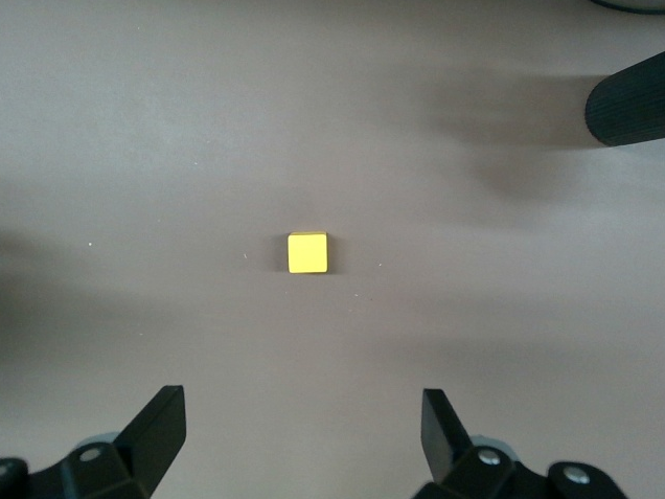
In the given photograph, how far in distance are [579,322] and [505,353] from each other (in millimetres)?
118

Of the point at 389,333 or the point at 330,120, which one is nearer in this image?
the point at 330,120

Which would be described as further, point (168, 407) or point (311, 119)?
point (311, 119)

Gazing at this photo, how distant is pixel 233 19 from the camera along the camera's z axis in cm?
53.3

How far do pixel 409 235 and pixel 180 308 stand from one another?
0.346 m

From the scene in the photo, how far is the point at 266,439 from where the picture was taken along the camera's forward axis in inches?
24.21

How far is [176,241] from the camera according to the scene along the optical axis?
0.573 meters

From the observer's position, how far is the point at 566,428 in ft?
2.010

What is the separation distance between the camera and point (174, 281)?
581 mm

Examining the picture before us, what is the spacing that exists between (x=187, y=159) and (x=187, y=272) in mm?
159

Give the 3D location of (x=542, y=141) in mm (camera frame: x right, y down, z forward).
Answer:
(290, -149, 555)

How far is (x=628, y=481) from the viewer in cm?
62.5

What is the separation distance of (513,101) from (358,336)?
39.2cm

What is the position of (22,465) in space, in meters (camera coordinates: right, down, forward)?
(-0.106, 0.074, 0.138)

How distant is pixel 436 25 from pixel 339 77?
14.6 centimetres

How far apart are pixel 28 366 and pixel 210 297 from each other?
0.972 ft

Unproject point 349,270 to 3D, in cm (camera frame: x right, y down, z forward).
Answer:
(2.5, 3.0, 57.9)

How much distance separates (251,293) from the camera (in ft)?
1.915

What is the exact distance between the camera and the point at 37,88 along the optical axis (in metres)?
0.544

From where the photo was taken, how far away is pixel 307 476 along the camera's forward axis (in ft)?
2.046
